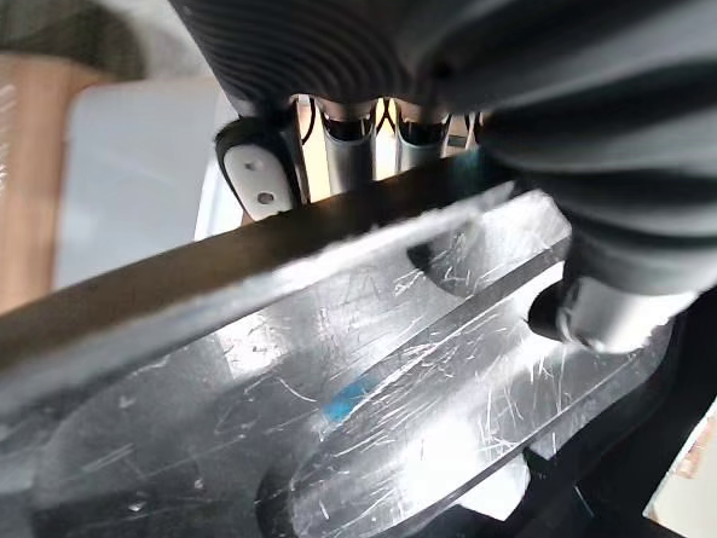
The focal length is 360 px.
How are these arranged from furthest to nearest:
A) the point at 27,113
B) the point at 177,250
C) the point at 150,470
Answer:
the point at 27,113
the point at 150,470
the point at 177,250

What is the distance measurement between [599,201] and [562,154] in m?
0.011

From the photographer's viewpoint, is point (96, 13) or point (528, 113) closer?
point (528, 113)

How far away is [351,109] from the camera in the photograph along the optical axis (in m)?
0.089

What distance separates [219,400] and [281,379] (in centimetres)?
1.5

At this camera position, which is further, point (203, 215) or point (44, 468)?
point (203, 215)

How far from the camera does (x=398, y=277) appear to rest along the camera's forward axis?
96 mm

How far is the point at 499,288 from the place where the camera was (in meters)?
0.121

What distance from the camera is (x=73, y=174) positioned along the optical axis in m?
0.421

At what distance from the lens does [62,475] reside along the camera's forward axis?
8.2 centimetres

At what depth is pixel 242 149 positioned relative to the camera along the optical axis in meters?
0.089

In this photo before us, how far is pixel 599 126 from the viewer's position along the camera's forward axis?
5.5 cm

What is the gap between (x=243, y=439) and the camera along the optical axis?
104 mm

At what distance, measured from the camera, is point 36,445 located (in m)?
0.074

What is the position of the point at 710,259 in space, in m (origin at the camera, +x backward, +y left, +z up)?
(-0.060, -0.062, 0.002)

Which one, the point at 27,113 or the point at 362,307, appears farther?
the point at 27,113

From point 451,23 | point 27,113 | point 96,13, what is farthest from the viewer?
point 96,13

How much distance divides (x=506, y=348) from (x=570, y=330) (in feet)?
0.162

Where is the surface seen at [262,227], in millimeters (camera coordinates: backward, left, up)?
(-75, 19, 8)

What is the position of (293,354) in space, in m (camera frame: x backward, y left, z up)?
(-0.094, 0.017, -0.022)

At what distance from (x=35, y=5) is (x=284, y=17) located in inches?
29.05

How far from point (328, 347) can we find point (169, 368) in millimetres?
37

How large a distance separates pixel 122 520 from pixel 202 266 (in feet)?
0.260
